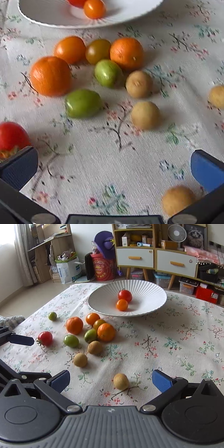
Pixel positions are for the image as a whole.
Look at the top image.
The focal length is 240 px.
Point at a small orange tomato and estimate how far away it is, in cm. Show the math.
Location: (94, 8)
Endpoints: (82, 8), (106, 8)
Apparent span = 106 - 82 = 24 px
Real span ≈ 3.2 cm
Distance from the camera = focal length · real span / apparent span = 240 · 3.2 / 24 = 32.0 cm
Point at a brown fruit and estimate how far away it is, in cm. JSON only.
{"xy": [178, 200], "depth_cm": 15.5}
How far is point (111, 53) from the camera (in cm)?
25.8
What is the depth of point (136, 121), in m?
0.211
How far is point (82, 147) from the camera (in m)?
0.208
